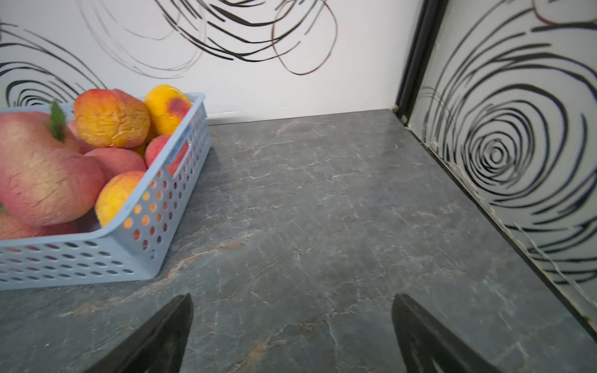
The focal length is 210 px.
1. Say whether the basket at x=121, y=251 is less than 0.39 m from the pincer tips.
Yes
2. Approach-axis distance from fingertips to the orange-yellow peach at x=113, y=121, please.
0.17 m
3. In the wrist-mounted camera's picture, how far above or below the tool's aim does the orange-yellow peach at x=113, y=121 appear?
Up 0.04 m
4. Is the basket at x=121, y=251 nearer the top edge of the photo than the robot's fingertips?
Yes
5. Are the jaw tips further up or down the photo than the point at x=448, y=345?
Up
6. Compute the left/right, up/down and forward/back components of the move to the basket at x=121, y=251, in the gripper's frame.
Left 0.14 m, down 0.03 m, forward 0.06 m
